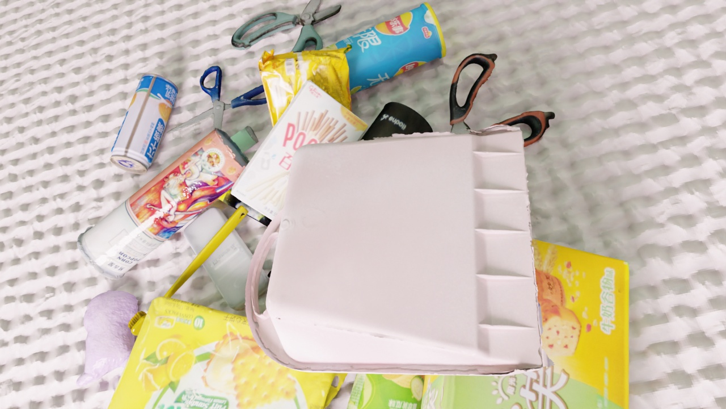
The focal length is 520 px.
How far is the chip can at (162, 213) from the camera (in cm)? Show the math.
Edges: (89, 263), (237, 145)
Actual size across the view ~ 23.0 cm
Apparent size = sqrt((237 - 89)**2 + (263 - 145)**2) = 189 px
Distance from the camera = focal length * actual size / apparent size = 520 * 23.0 / 189 = 63.3 cm
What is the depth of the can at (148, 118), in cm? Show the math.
Edges: (164, 77), (126, 171)
Actual size across the view ~ 14.0 cm
Apparent size = sqrt((164 - 126)**2 + (171 - 77)**2) = 101 px
Distance from the camera = focal length * actual size / apparent size = 520 * 14.0 / 101 = 72.1 cm
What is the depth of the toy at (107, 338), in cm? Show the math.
Edges: (107, 291), (97, 380)
Actual size across the view ~ 10.5 cm
Apparent size = sqrt((107 - 97)**2 + (380 - 291)**2) = 90 px
Distance from the camera = focal length * actual size / apparent size = 520 * 10.5 / 90 = 60.7 cm
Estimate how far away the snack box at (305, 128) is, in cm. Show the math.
Edges: (337, 101), (250, 216)
Actual size across the view ~ 16.7 cm
Apparent size = sqrt((337 - 250)**2 + (216 - 101)**2) = 144 px
Distance from the camera = focal length * actual size / apparent size = 520 * 16.7 / 144 = 60.3 cm
